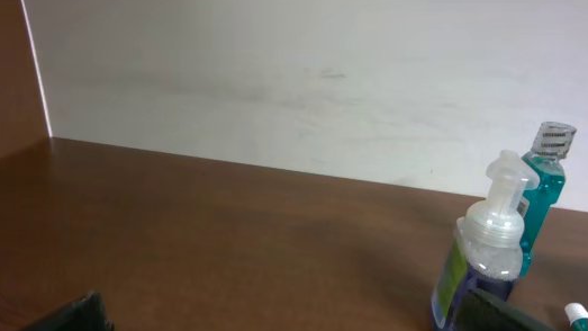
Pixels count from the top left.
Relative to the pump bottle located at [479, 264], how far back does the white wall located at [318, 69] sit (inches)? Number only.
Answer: 11.7
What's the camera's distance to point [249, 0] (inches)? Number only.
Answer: 21.9
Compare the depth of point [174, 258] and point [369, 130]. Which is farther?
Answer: point [369, 130]
